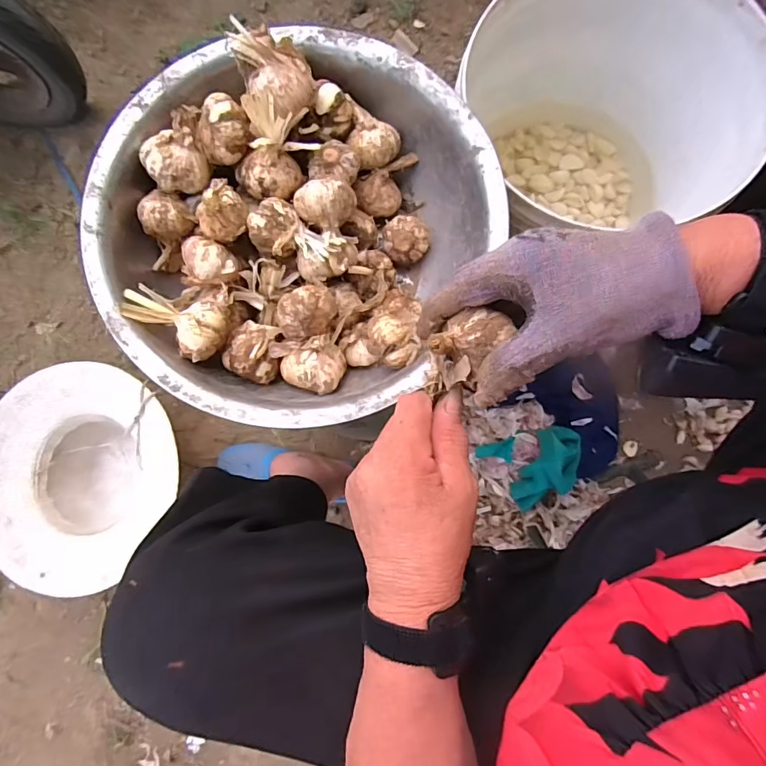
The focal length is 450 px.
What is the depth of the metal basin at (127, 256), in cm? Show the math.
Edge pixels: (79, 228), (510, 228)
Real size ≈ 38.7 cm
Apparent size = 510 - 79 = 431 px
Depth = focal length · real size / apparent size = 450 · 38.7 / 431 = 40.4 cm
